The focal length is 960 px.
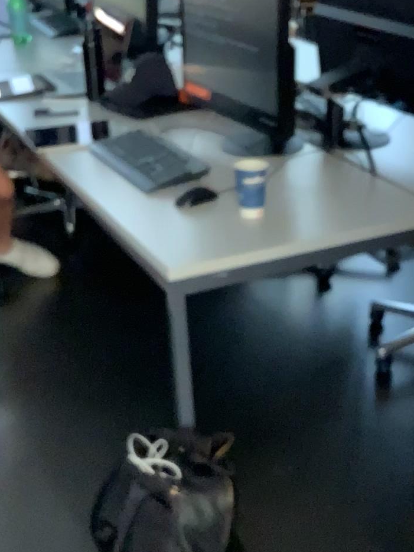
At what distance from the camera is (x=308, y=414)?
2.80 meters

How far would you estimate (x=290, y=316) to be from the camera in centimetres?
340

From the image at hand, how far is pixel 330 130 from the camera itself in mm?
2689

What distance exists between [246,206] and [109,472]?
704 mm

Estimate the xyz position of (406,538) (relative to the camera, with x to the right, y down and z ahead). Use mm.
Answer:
(481, 635, 2259)

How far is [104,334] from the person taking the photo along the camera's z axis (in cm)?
335

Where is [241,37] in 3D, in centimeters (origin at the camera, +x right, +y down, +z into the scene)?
(10, -66, 269)

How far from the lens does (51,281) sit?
381 centimetres

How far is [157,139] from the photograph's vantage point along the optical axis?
283cm

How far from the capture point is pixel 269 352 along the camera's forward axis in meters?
3.17

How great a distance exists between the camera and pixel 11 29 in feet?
13.6

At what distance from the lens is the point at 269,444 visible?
266 cm

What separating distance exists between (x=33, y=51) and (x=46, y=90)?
652 mm

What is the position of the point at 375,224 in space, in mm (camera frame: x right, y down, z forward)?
(394, -123, 2229)
